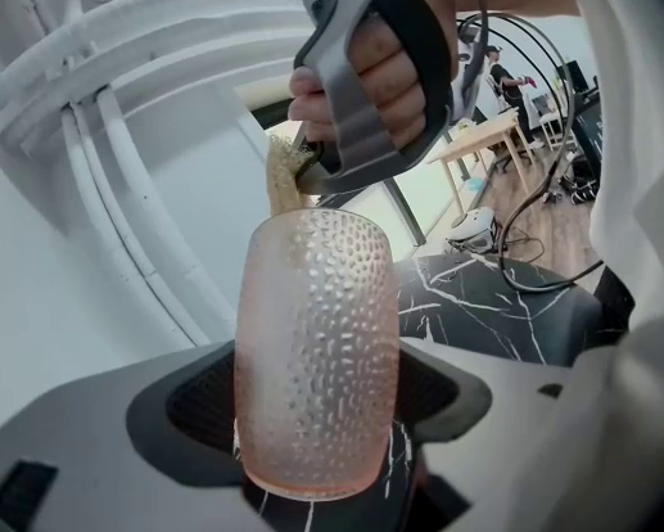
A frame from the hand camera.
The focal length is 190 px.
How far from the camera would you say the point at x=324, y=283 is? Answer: 7.6 cm.
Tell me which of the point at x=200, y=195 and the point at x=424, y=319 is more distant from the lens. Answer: The point at x=200, y=195.
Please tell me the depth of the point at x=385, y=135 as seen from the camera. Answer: 7.7 cm.
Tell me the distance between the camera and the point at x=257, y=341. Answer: 7.8 cm.
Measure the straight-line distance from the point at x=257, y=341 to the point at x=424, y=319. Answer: 29.8 cm.
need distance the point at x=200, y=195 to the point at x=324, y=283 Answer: 91.7 cm.
